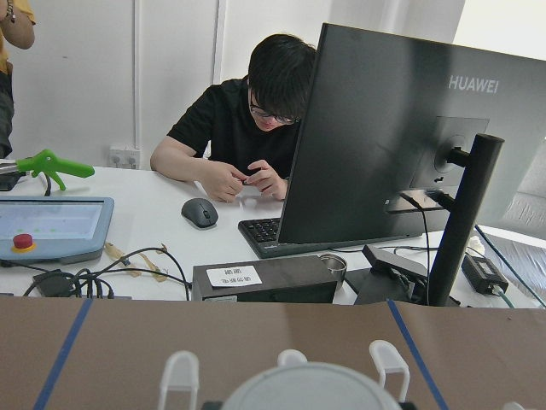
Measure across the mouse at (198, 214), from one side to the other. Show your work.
Physical size: about 6.4 cm
Opposite edges: (192, 222), (209, 201)
Apparent size = sqrt((209 - 192)^2 + (222 - 201)^2) = 27 px
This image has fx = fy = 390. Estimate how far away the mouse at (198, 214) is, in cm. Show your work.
Distance from the camera = focal length * physical size / apparent size = 390 * 6.4 / 27 = 92.4 cm
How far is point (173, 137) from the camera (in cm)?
120.6
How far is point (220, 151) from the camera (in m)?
1.253
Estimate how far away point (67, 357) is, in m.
0.407
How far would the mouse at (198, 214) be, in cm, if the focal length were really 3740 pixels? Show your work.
Distance from the camera = focal length * physical size / apparent size = 3740 * 6.4 / 27 = 886.5 cm
